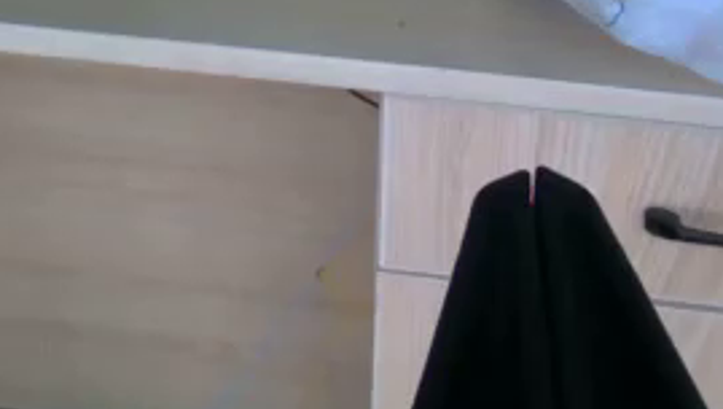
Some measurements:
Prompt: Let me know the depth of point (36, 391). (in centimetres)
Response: 156.1 cm

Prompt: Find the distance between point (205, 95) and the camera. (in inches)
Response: 44.9 in

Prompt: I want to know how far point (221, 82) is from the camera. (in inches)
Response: 44.3 in

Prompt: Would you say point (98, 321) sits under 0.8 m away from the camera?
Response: no

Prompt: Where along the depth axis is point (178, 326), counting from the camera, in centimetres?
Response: 141.1 cm

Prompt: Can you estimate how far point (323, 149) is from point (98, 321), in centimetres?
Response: 52.3 cm

